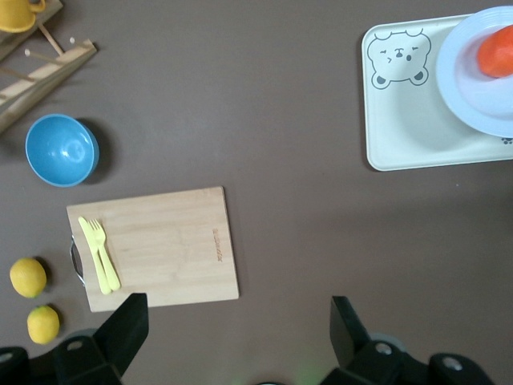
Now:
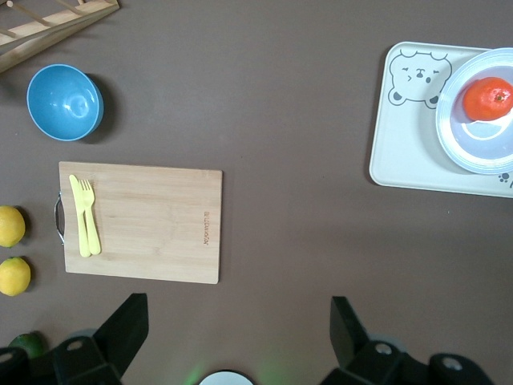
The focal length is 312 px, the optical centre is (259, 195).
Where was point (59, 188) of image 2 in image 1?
[71, 231]
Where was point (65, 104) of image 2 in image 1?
[62, 151]
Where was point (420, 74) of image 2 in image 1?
[399, 54]
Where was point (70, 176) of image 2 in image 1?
[79, 218]
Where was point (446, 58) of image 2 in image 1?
[422, 32]
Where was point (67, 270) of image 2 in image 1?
[92, 310]
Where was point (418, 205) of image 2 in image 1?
[425, 184]
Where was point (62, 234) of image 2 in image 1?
[81, 276]
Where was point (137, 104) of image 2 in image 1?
[129, 138]
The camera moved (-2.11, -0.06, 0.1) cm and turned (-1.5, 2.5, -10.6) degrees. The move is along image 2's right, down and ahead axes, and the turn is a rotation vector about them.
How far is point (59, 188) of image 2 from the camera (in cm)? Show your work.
Same point in image 1: (71, 231)
Lens distortion: small
Without the rotation = (71, 231) rotated by (1.5, -2.5, 10.6) degrees = (49, 186)
Parallax in x = 49 - 59 = -10 px
Pixels from centre = 49 - 259 = -210 px
Depth = (focal length × move right - pixels from centre × move ahead) / parallax = (312 × (-2.11) - (-210) × 0.1) / (-10) = (-658.32 - (-21)) / (-10) = -637.32 / (-10) = 63.7 cm
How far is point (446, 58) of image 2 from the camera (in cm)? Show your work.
Same point in image 1: (422, 32)
Lens distortion: small
Without the rotation = (422, 32) rotated by (1.5, -2.5, 10.6) degrees = (434, 57)
Parallax in x = 434 - 446 = -12 px
Pixels from centre = 434 - 259 = 175 px
Depth = (focal length × move right - pixels from centre × move ahead) / parallax = (312 × (-2.11) - 175 × 0.1) / (-12) = (-658.32 - 17.5) / (-12) = -675.82 / (-12) = 56.3 cm
